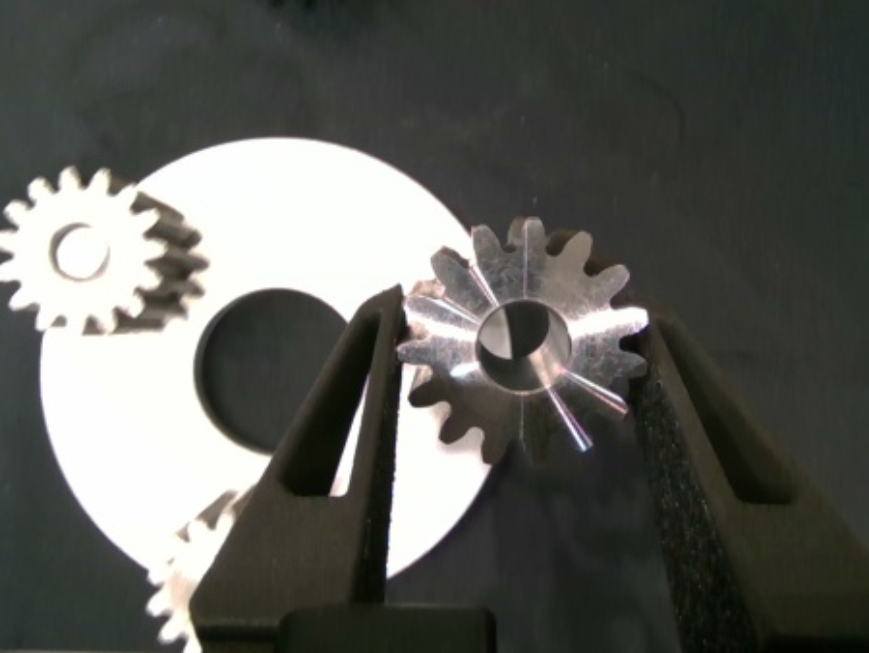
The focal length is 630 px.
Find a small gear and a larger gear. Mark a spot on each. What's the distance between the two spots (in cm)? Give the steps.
Small gear: at (97, 242), depth: about 15.4 cm
Larger gear: at (495, 300), depth: about 10.3 cm
Difference in the image plane: about 9.7 cm
Depth difference = 15.4 - 10.3 = 5.1 cm
Straight-line distance = sqrt(difference in the image plane^2 + depth difference^2) = sqrt(9.7^2 + 5.1^2) = 11.0 cm
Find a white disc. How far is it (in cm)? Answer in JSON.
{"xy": [319, 225], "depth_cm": 18.5}
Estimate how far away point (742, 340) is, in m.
0.199
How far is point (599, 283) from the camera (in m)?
0.103
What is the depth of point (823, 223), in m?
0.200
